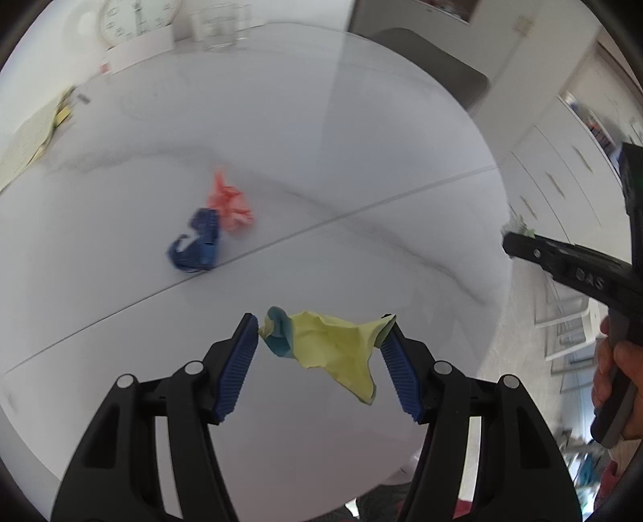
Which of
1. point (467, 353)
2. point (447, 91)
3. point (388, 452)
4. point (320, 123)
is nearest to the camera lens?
point (388, 452)

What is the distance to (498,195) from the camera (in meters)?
0.271

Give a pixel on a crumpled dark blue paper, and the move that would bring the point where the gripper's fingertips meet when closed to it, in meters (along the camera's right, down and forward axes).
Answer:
(197,240), offset (-0.079, -0.050, 0.021)

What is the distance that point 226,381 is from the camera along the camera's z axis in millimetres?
73

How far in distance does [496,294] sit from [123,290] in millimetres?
348

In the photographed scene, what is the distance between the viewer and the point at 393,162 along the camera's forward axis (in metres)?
0.252

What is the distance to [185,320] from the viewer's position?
155mm

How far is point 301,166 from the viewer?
0.226 metres

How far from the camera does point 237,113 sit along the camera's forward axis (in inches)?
9.78

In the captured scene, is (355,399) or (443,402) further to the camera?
(355,399)

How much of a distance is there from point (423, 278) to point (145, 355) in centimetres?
23.1

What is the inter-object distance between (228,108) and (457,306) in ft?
1.112

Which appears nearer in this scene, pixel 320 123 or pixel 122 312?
pixel 122 312

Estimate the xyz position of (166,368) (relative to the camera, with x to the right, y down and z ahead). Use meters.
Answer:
(-0.105, 0.074, 0.139)

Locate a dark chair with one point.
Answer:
(434, 64)

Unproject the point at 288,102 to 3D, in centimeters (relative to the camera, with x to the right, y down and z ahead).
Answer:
(-3.4, -21.2, 27.1)

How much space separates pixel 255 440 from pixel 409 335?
13.8 cm

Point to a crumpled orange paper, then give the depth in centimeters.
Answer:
(231, 200), 17.9 centimeters

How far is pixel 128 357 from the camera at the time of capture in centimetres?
13.4

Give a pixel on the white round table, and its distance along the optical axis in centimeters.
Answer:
[321, 160], 23.3 centimeters

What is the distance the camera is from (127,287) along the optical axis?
15.4 cm
